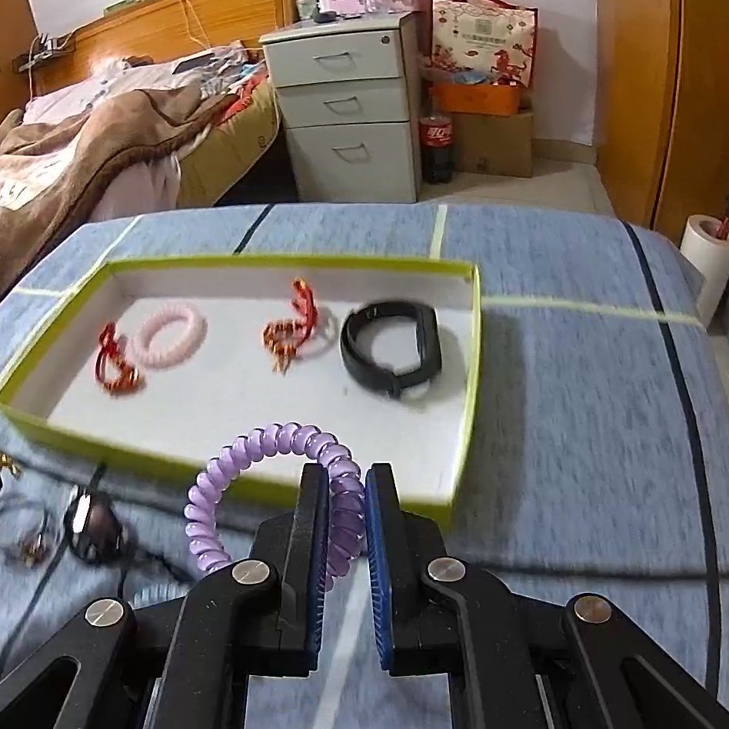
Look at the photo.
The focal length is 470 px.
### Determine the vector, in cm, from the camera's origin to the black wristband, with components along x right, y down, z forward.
(1.4, 0.7, 24.5)

